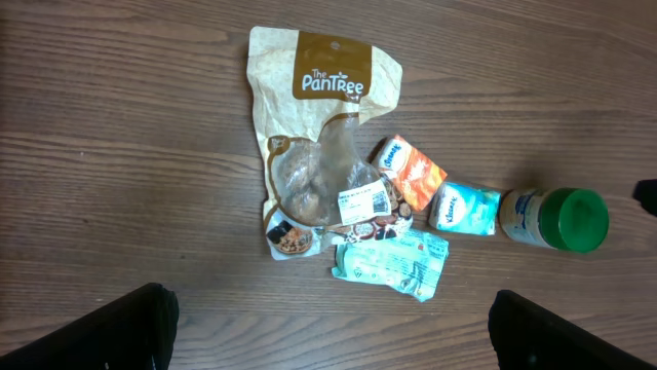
the orange packet @ x=404, y=164 forward distance from tips along the gripper's pointing direction ... 25.1 cm
the orange packet @ x=404, y=164 lateral offset from the jaws ... 7.8 cm to the right
the light-green packet @ x=397, y=262 along-axis offset from the jaw tips ... 20.7 cm
the bottle @ x=552, y=219 distance from fingertips ... 32.7 cm
